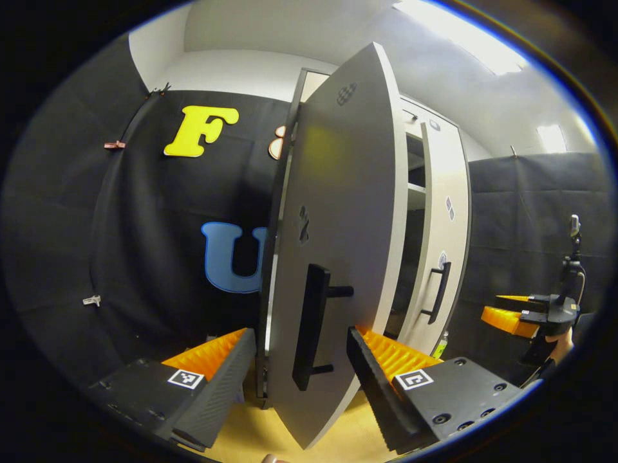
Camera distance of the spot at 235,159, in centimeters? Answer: I'd estimate 77.6 centimeters.
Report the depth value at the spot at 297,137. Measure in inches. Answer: Close to 14.8 inches.
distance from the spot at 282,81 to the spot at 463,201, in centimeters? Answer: Straight line: 110.7 centimeters.
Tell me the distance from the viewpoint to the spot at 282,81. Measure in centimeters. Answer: Somewhere near 85.8 centimeters.
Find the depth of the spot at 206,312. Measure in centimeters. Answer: The depth is 72.4 centimeters.
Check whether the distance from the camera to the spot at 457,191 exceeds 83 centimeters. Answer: No
